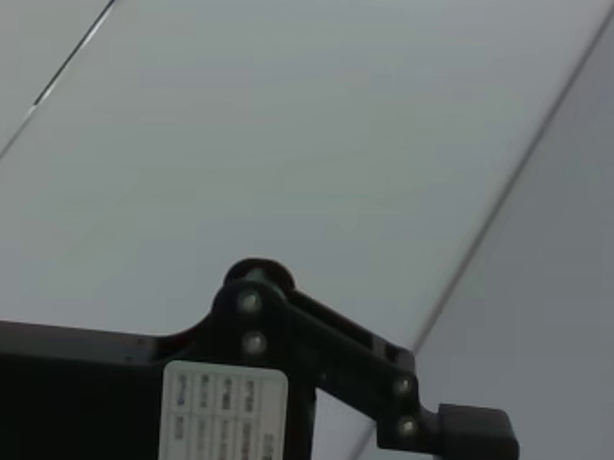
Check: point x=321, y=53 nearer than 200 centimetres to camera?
yes
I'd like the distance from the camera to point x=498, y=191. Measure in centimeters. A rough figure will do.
92 centimetres
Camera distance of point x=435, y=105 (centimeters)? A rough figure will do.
90 centimetres
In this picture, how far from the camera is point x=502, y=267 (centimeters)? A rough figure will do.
87 centimetres
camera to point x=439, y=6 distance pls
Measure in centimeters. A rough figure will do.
90 centimetres
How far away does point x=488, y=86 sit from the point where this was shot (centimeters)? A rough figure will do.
92 centimetres
